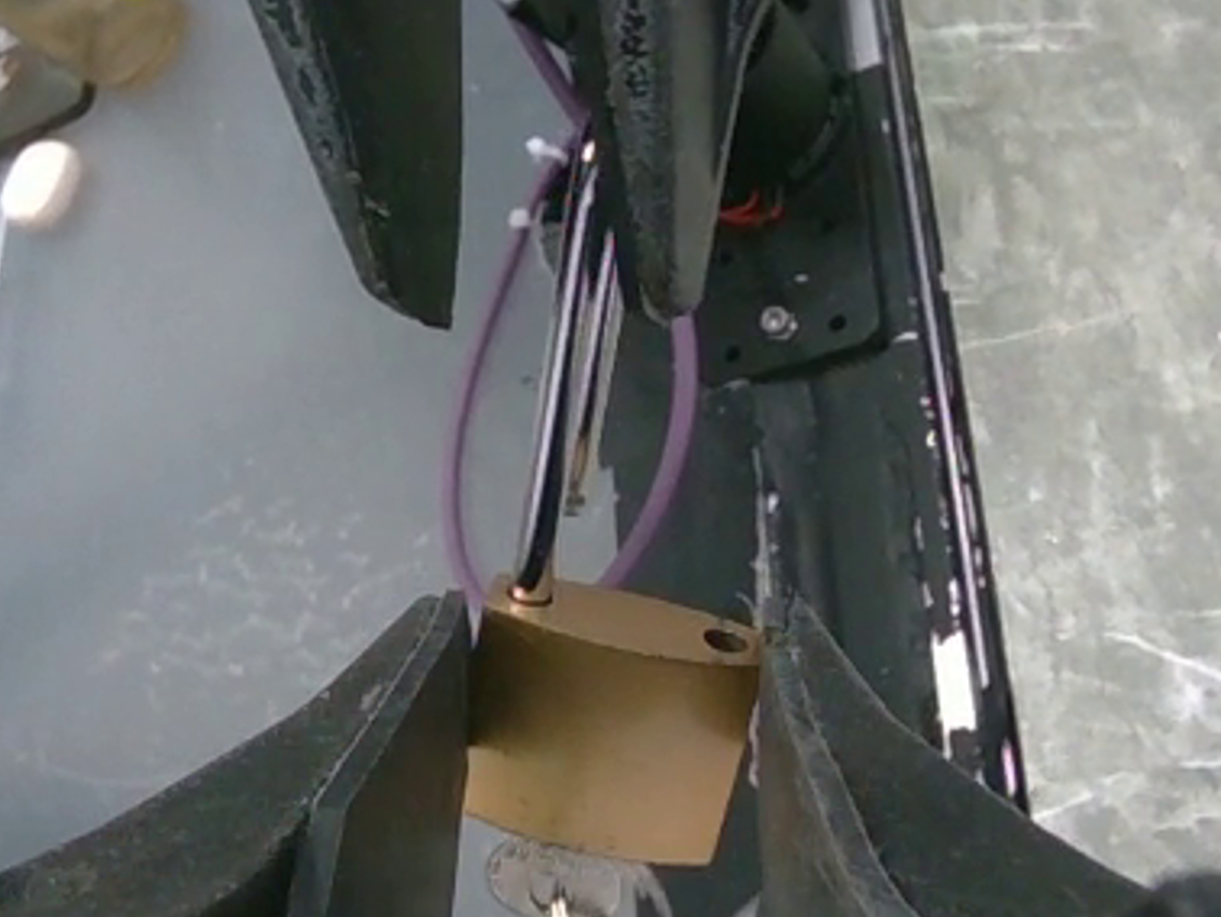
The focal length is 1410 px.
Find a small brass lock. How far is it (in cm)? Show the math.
Pixel: (608, 673)
Opposite edges: (577, 847), (632, 594)
Size in pixels = √((632 - 577)² + (847 - 594)²) = 259 px
Physical size ≈ 2.8 cm
Distance from the camera = focal length · physical size / size in pixels = 1410 · 2.8 / 259 = 15.2 cm
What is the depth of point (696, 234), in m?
0.127
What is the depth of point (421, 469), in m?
0.560
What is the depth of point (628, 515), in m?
0.501
